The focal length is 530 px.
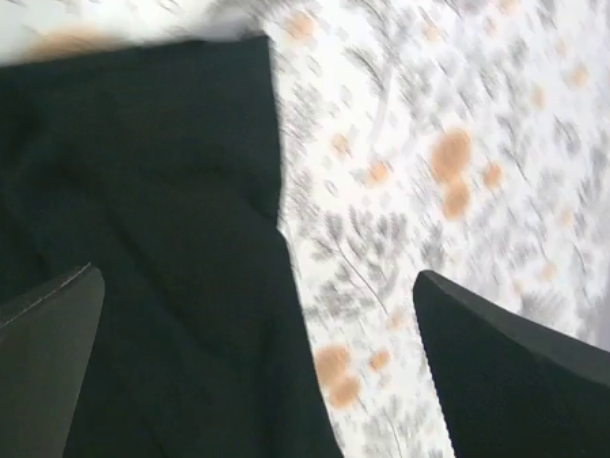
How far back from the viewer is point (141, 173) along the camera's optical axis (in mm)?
260

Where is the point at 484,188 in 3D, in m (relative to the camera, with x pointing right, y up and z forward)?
(0.139, 0.032, 0.429)

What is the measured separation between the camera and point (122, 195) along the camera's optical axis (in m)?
0.260

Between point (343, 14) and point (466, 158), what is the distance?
160 mm

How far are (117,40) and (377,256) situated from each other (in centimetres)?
23.4

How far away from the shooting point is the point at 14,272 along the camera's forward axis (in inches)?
9.58

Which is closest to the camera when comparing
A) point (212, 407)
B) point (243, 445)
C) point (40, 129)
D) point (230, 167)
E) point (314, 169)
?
point (40, 129)

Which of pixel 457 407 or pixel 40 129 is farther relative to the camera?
pixel 40 129

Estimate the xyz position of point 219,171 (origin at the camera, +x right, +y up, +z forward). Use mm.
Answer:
(-47, 31, 286)

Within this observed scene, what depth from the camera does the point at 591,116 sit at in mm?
470

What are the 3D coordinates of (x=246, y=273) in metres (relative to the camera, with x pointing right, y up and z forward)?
(-0.035, -0.027, 0.319)

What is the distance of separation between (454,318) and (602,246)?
538 mm

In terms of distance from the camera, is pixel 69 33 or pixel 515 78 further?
pixel 515 78

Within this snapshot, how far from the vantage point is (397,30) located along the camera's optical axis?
1.046 ft

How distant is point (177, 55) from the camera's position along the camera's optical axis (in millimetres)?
247

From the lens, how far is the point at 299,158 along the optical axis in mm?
319

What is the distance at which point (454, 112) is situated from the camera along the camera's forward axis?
375mm

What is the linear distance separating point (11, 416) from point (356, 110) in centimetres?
27.0

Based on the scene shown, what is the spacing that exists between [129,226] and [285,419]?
0.675 feet

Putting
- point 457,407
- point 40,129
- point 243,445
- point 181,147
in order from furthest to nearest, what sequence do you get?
point 243,445 > point 181,147 > point 40,129 > point 457,407

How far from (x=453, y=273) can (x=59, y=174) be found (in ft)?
1.073

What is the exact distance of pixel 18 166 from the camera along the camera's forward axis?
8.74 inches
